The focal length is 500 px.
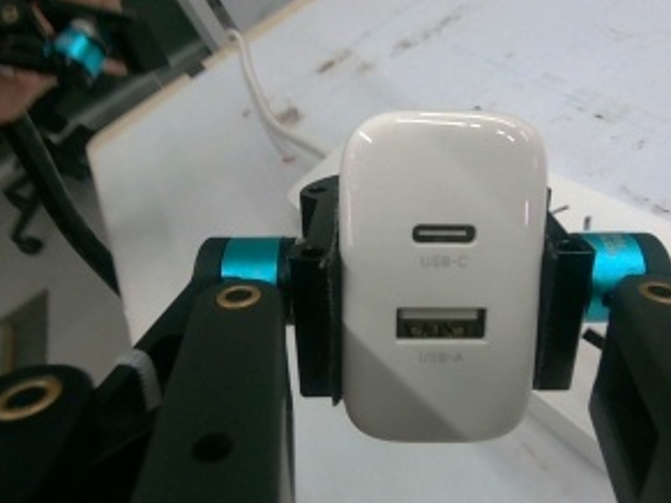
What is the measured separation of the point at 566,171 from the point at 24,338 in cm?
186.0

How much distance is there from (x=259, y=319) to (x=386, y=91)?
0.33 metres

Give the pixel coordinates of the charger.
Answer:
(441, 271)

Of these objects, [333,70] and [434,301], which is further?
[333,70]

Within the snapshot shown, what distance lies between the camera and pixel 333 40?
457 mm

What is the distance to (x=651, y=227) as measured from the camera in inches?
7.17

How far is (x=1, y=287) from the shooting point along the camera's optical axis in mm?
1977

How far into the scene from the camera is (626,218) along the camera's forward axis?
0.19 metres

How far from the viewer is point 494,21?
1.206 ft

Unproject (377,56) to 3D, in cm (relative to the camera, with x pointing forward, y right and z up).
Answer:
(40.7, 3.5, 16.0)

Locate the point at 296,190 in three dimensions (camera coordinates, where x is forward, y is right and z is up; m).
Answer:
(0.301, -0.023, 0.036)

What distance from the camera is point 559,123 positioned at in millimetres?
276

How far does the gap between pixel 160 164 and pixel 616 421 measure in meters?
0.43

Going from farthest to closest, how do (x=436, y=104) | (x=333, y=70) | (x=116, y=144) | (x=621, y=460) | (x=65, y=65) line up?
1. (x=116, y=144)
2. (x=333, y=70)
3. (x=436, y=104)
4. (x=65, y=65)
5. (x=621, y=460)

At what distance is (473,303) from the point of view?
0.08 meters

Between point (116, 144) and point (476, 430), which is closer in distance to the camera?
point (476, 430)

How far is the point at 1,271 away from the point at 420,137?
2.38m

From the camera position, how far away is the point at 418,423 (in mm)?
87
